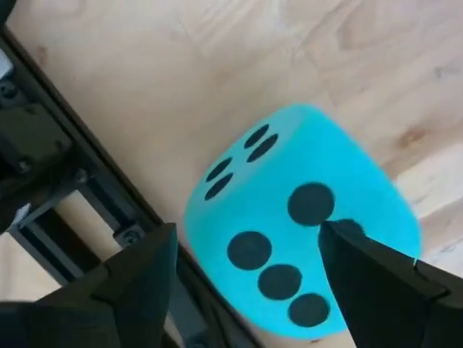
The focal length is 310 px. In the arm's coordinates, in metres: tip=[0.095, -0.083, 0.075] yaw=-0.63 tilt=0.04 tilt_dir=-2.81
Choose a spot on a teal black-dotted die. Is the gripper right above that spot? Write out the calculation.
Teal black-dotted die: pixel (301, 232)
Going straight down, the gripper lands at: (244, 210)
Offset right in the picture ~ 0.023 m
Offset up in the picture ~ -0.008 m
Picture right, in the arm's axes = (cos(yaw), sin(yaw)) = (cos(-0.63), sin(-0.63)) = (0.808, -0.589)
Picture up, in the arm's axes = (-sin(yaw), cos(yaw)) = (0.589, 0.808)
Move = offset right * picture right + offset up * picture up = 0.023 * (0.808, -0.589) + (-0.008) * (0.589, 0.808) = (0.014, -0.020) m
New position = tip + move = (0.095, -0.083) + (0.014, -0.020) = (0.109, -0.103) m
Distance to move = sqrt(0.014**2 + (-0.020)**2) = 0.024 m
Lined up (within 0.02 m)? 0.024 >= 0.02, so no
